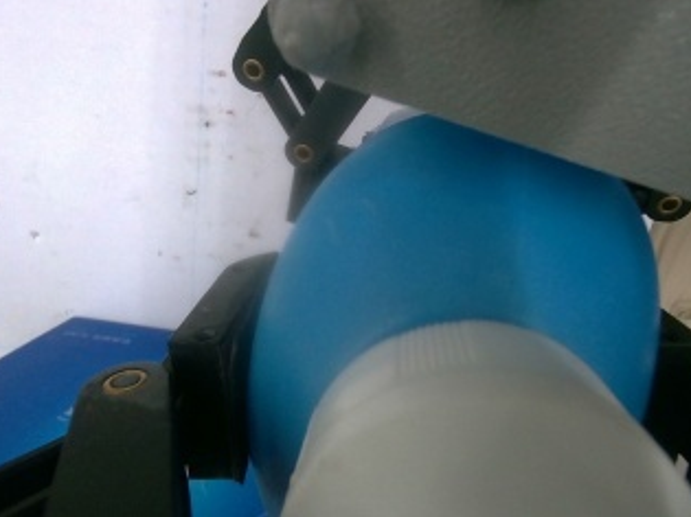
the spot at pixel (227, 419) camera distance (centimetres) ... 7.6
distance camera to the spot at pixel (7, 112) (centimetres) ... 31.2
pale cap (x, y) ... (492, 443)
